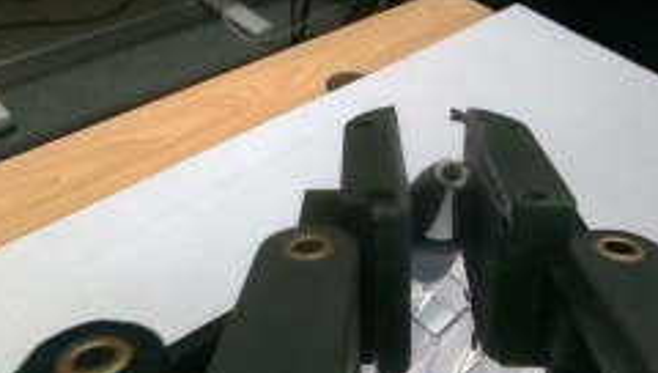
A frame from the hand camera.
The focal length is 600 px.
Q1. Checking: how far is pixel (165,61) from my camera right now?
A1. 1.666m.

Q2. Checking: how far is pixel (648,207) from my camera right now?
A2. 0.435m.

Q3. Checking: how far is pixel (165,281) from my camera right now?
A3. 0.361m.

